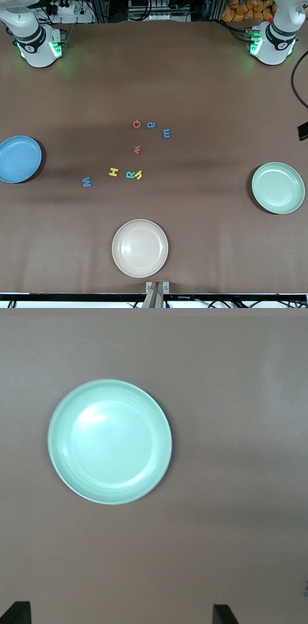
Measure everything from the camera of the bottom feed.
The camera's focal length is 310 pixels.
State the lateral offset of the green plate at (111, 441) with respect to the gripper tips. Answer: left 4.2 centimeters
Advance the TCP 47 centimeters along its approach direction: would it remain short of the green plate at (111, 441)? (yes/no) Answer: no
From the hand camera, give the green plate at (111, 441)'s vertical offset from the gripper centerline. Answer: up 13.3 centimeters
